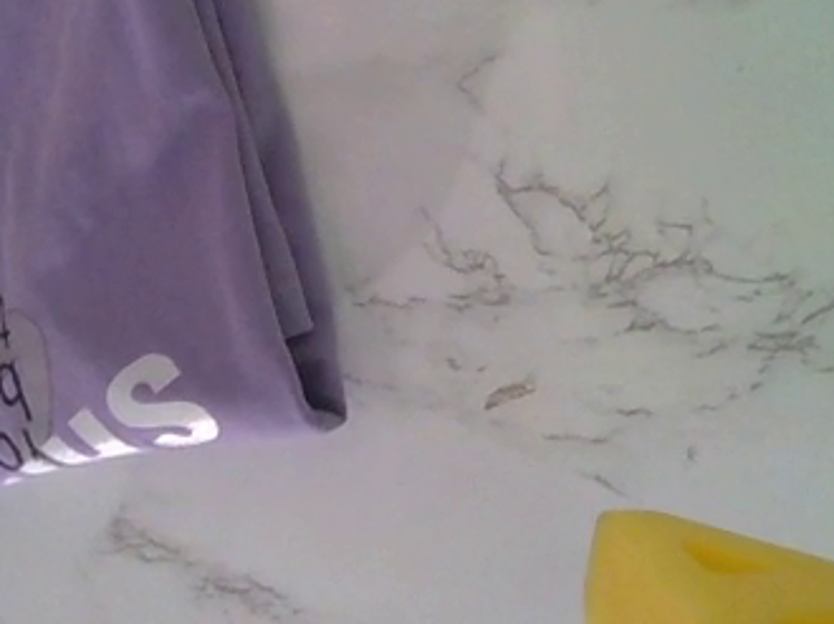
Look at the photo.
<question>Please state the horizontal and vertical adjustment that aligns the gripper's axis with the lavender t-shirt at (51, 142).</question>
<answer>The sideways and vertical offset from the gripper's axis to the lavender t-shirt at (51, 142) is 0.072 meters to the left and 0.048 meters down.</answer>
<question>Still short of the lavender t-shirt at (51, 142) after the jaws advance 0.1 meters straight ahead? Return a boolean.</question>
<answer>True</answer>
